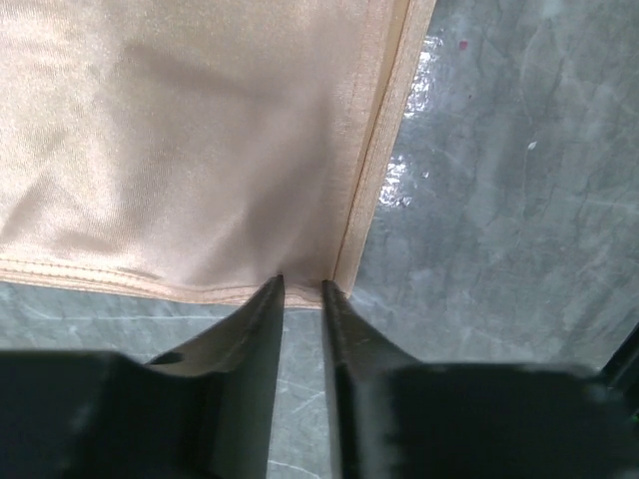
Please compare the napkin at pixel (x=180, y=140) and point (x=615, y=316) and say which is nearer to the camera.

napkin at pixel (x=180, y=140)

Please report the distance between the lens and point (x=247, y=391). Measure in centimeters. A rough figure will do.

8

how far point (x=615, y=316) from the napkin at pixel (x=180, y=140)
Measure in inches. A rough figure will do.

8

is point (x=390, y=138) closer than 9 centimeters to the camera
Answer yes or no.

no

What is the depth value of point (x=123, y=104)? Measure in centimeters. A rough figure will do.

12

